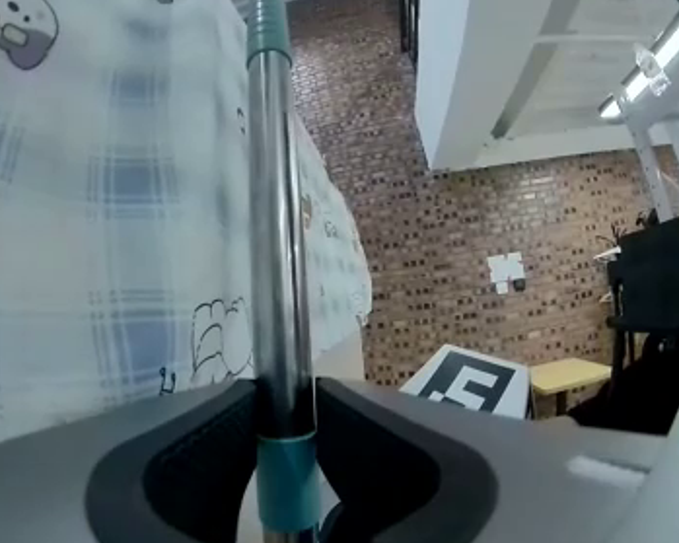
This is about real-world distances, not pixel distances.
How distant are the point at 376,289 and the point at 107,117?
2.50 metres

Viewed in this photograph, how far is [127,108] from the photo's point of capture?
4.79 inches

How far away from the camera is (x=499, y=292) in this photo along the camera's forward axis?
2431 millimetres

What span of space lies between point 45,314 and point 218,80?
8.25 inches

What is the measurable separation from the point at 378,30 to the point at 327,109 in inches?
50.17

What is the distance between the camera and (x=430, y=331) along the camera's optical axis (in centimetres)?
246.7

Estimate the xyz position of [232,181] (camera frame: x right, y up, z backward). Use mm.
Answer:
(-78, 66, -200)

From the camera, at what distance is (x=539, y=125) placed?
239.7 cm

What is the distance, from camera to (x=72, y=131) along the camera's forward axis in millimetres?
94

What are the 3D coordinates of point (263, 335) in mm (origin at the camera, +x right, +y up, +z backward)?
(-27, -24, -102)

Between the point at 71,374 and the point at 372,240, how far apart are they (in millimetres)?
2588

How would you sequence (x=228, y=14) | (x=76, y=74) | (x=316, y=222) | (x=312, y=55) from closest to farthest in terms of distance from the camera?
(x=76, y=74), (x=228, y=14), (x=316, y=222), (x=312, y=55)

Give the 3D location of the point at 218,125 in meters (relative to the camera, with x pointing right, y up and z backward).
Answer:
(-0.086, 0.107, -0.184)

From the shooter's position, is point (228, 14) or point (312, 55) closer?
point (228, 14)

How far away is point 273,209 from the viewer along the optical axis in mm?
103

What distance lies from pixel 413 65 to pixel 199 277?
3.51 metres

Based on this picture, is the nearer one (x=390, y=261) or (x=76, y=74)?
(x=76, y=74)

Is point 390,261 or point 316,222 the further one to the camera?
point 390,261

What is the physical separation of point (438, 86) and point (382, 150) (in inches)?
40.70

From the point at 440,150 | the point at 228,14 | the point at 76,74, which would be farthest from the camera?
the point at 440,150

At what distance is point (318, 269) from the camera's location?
1.536ft

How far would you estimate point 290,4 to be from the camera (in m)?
3.04

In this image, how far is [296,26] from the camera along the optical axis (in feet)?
9.78
